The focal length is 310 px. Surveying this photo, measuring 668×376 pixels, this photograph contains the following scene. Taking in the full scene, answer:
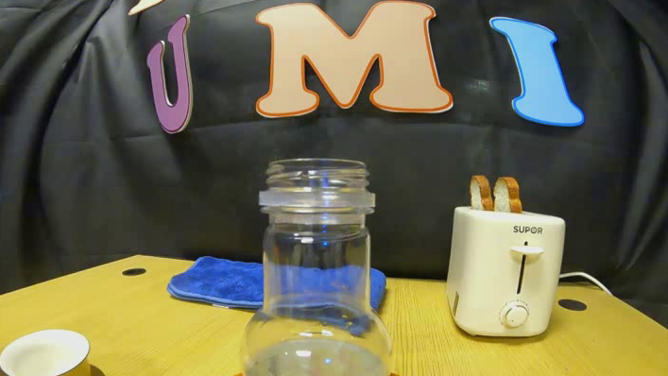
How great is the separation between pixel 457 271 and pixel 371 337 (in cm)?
31.2

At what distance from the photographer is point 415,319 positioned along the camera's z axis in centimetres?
35.4

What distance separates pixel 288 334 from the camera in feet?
0.293

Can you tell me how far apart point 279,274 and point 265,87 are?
0.559 metres

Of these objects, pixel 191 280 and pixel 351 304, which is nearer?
pixel 351 304

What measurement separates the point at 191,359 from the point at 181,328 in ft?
0.286

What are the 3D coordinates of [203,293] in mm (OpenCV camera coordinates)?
(-201, 176, 406)

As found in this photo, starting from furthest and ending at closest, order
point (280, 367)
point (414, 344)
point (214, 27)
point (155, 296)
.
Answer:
1. point (214, 27)
2. point (155, 296)
3. point (414, 344)
4. point (280, 367)

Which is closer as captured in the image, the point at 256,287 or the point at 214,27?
the point at 256,287

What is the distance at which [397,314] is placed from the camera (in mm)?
375

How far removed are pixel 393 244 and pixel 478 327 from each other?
10.36 inches

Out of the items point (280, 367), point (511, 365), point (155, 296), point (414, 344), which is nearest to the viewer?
point (280, 367)

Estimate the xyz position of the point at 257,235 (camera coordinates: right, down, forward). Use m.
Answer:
(-0.156, 0.107, 0.597)

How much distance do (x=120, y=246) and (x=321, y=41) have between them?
0.792m

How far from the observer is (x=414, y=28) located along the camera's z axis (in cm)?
51.0

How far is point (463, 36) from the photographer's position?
49.2cm

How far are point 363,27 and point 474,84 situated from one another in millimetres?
245

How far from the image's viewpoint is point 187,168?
62.5 cm

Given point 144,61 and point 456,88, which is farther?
point 144,61

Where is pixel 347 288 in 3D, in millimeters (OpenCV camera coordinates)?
(5, 38, 96)

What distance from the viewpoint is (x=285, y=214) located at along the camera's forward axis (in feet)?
0.315

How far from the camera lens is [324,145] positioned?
551 millimetres

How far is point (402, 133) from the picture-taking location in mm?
520
